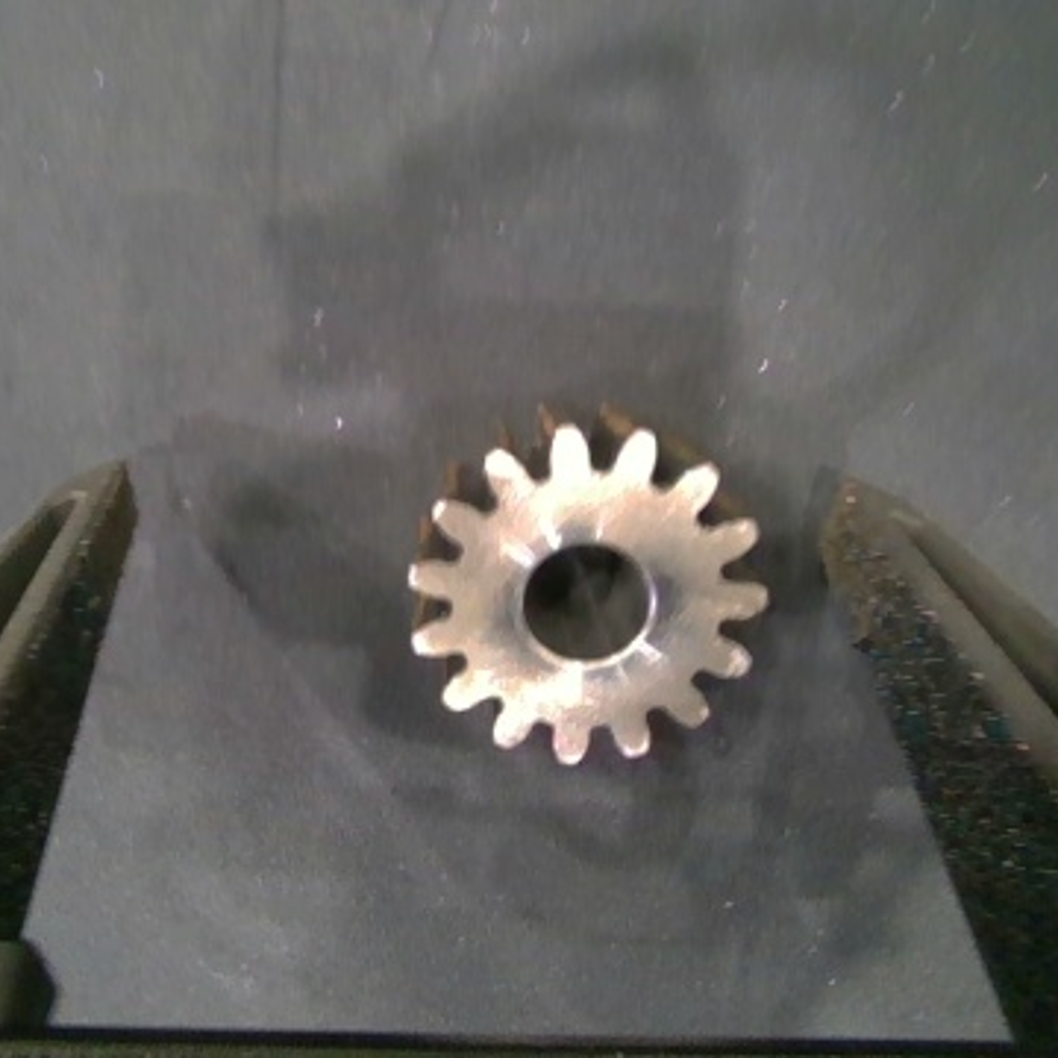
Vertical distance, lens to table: 5.3 inches
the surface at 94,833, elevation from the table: 0.0 inches
